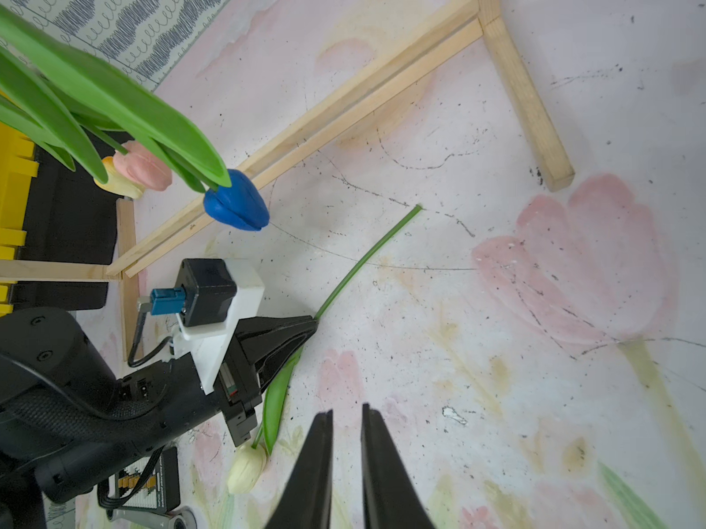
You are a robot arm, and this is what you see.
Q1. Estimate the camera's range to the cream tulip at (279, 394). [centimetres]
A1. About 31.1 centimetres.

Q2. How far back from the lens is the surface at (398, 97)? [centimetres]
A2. About 27.9 centimetres.

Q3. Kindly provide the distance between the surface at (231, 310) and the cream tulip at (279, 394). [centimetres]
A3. About 15.9 centimetres.

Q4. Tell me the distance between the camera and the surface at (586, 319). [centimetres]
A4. About 19.7 centimetres.

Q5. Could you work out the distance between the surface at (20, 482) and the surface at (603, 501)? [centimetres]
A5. About 35.2 centimetres.

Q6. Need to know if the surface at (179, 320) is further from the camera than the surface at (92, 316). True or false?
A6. False.

